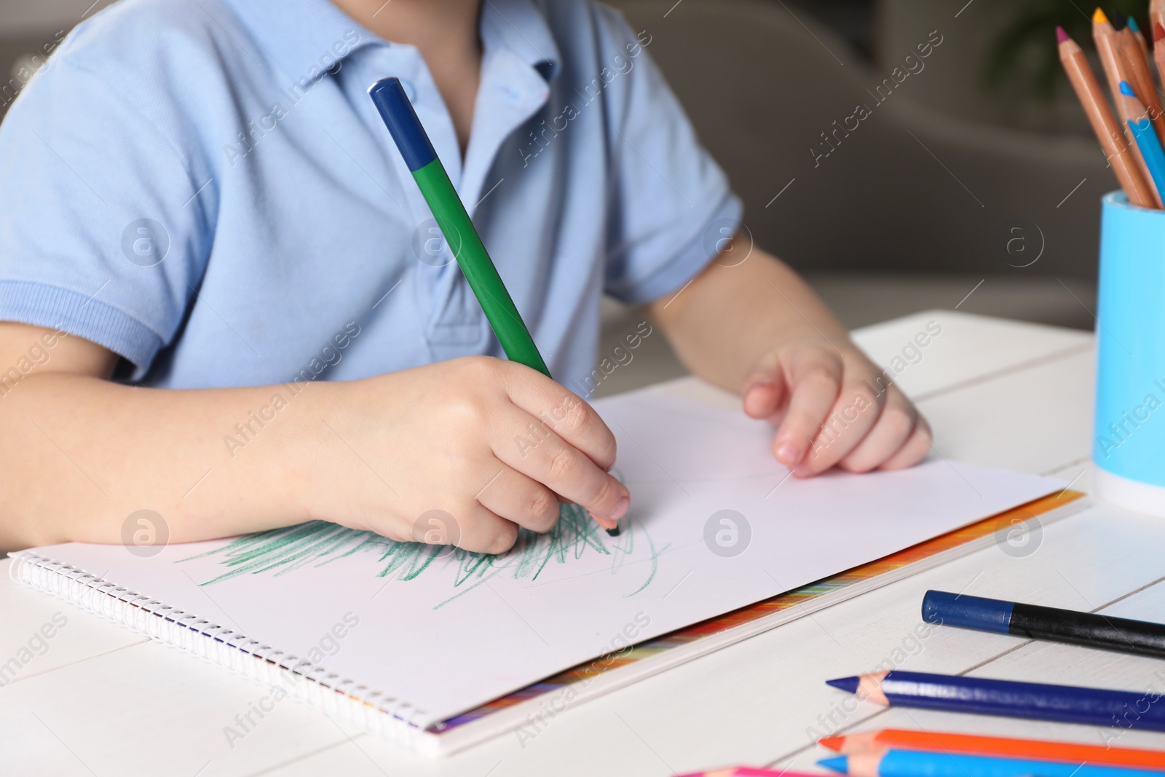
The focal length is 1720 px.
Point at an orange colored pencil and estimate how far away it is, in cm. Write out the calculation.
Pixel: (1108, 52)
Opposite edges: (1098, 7), (1118, 93)
Apparent size = sqrt((1118 - 1098)^2 + (93 - 7)^2) = 88 px
Real size: about 3.2 cm
Distance from the camera = focal length * real size / apparent size = 1720 * 3.2 / 88 = 62.5 cm
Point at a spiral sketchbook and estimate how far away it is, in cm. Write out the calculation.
Pixel: (533, 593)
Opposite edges: (19, 577), (1063, 487)
Apparent size = sqrt((1063 - 19)^2 + (577 - 487)^2) = 1048 px
Real size: about 34.9 cm
Distance from the camera = focal length * real size / apparent size = 1720 * 34.9 / 1048 = 57.3 cm
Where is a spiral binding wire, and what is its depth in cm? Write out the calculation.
Pixel: (225, 649)
Opposite edges: (12, 558), (421, 730)
Apparent size = sqrt((421 - 12)^2 + (730 - 558)^2) = 444 px
Real size: about 13.5 cm
Distance from the camera = focal length * real size / apparent size = 1720 * 13.5 / 444 = 52.3 cm
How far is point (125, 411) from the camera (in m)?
0.633
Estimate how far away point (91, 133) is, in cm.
68.1
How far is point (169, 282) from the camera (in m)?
0.701
